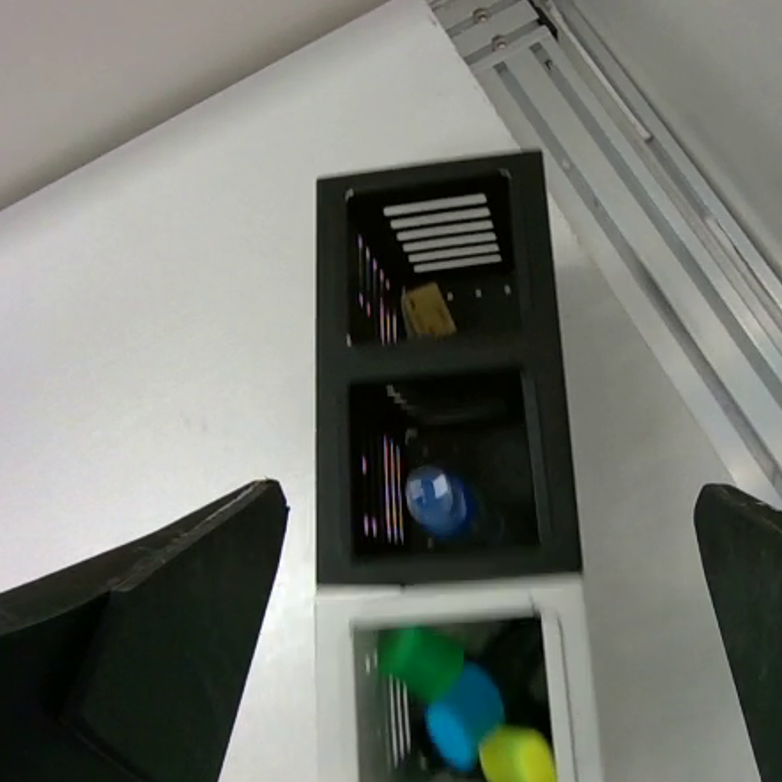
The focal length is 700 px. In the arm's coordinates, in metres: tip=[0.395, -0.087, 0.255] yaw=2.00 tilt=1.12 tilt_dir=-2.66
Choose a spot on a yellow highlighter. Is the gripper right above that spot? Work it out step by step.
Yellow highlighter: pixel (517, 761)
Where the gripper would land: (528, 540)
Gap right in the image ~ -0.007 m
Gap up in the image ~ -0.082 m
Image right, in the arm's axes = (cos(yaw), sin(yaw)) = (cos(2.00), sin(2.00)) = (-0.416, 0.909)
Image up, in the arm's axes = (-sin(yaw), cos(yaw)) = (-0.909, -0.416)
Move = gap right * image right + gap up * image up = -0.007 * (-0.416, 0.909) + (-0.082) * (-0.909, -0.416) = (0.077, 0.028) m
Goal = tip + move = (0.395, -0.087) + (0.077, 0.028) = (0.472, -0.059) m
Distance to move = sqrt(0.077**2 + 0.028**2) = 0.082 m
Lined up (within 0.02 m)? 0.082 >= 0.02, so no
